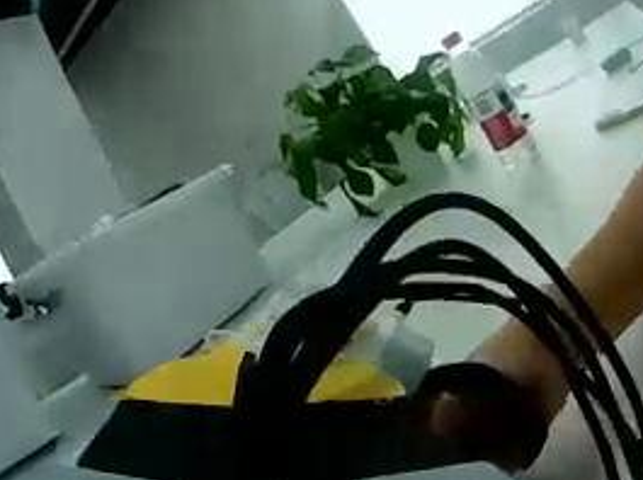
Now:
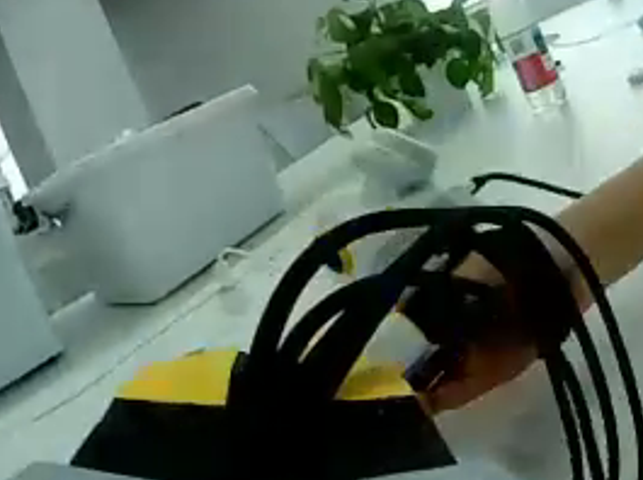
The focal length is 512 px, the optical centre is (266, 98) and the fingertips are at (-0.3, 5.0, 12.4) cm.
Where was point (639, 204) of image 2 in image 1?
[616, 252]
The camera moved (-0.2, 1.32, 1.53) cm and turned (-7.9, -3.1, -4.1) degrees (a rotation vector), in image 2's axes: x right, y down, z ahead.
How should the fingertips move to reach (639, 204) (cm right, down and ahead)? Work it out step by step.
Match in image 1: (616, 252)
Lens distortion: too large to triangulate
Depth by eye ~ 20.0 cm
Right of the camera ~ 18.4 cm
Down from the camera ~ 5.3 cm
Offset = (right, down, depth) - fingertips = (18.4, 5.3, 20.0) - (-0.3, 5.0, 12.4) = (18.7, 0.3, 7.6) cm
Between the fingers? no
